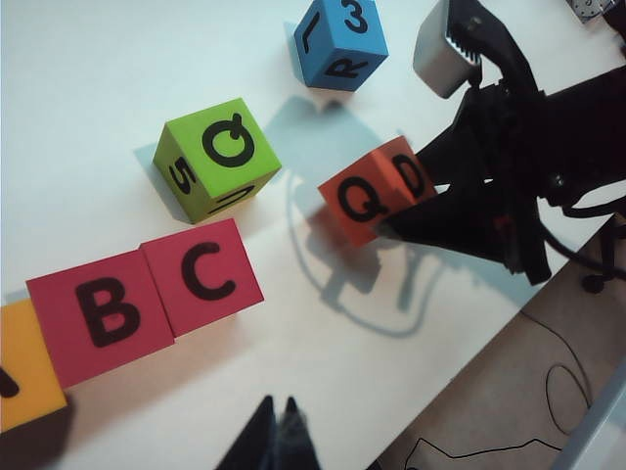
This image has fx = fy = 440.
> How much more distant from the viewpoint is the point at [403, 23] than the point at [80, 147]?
Looks like 17.7 cm.
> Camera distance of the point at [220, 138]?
It's roughly 25.9 cm from the lens.
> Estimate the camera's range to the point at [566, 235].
Somewhere near 47.7 cm.
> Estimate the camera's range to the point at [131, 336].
Somewhere near 20.9 cm.
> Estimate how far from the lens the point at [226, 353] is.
I'd estimate 27.7 cm.
